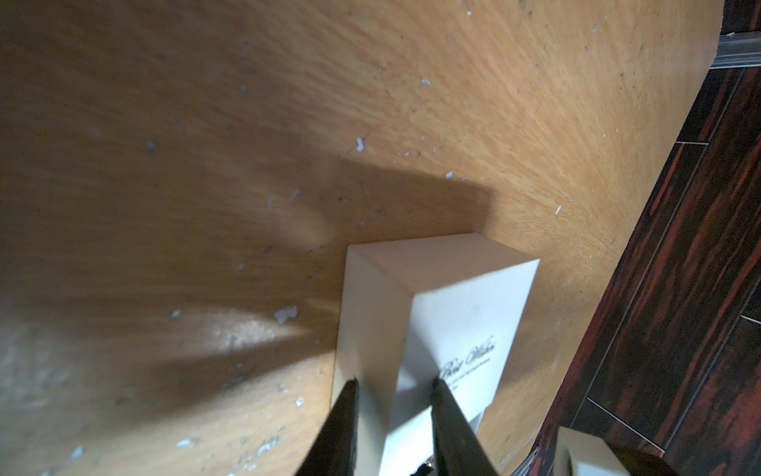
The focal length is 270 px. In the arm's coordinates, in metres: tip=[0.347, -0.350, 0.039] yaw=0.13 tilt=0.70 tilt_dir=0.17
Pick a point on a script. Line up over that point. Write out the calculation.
Script: pixel (469, 360)
Spot straight below the gripper: (384, 388)
Gap right in the image ≈ 0.028 m
Gap up in the image ≈ 0.005 m
Image right, in the arm's axes = (cos(yaw), sin(yaw)) = (cos(0.13), sin(0.13)) = (0.992, 0.130)
Image up, in the arm's axes = (-sin(yaw), cos(yaw)) = (-0.130, 0.992)
Move = gap right · image right + gap up · image up = 0.028 · (0.992, 0.130) + 0.005 · (-0.130, 0.992) = (0.027, 0.009) m
New position = tip + move = (0.347, -0.350) + (0.027, 0.009) = (0.374, -0.341) m
Length of the move = √(0.027² + 0.009²) = 0.028 m
Lined up before the move (within 0.02 m)? 0.028 ≥ 0.02, so no
